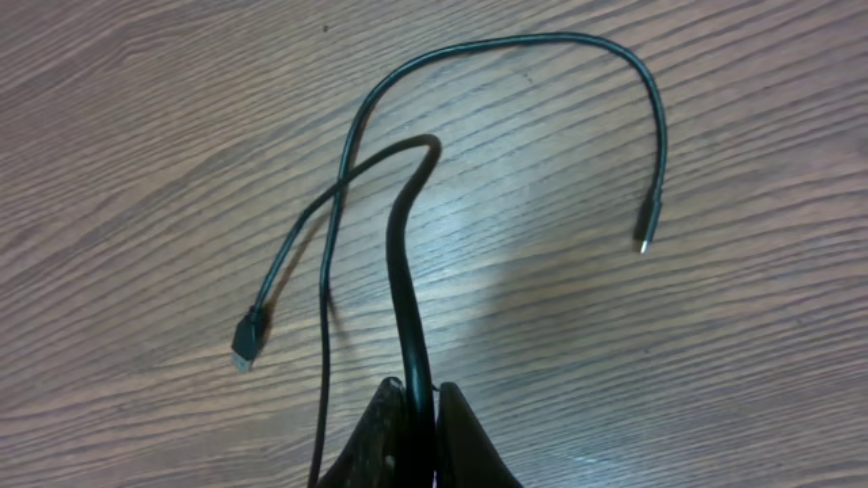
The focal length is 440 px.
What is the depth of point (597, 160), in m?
0.248
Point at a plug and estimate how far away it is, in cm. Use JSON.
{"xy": [248, 340], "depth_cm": 28.1}
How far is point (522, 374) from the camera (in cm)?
26.0
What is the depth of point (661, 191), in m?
0.242
